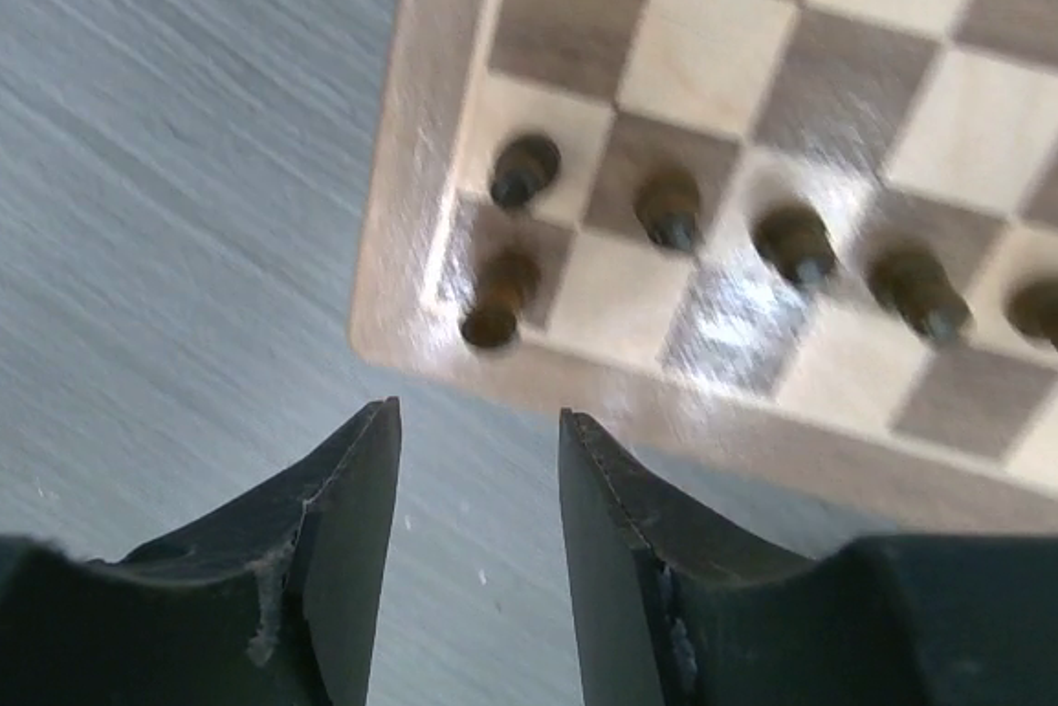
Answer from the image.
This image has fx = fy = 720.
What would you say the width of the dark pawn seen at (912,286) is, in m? 0.013 metres
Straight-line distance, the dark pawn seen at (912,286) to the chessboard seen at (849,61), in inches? 2.0 inches
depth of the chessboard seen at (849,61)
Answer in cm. 15.0 centimetres
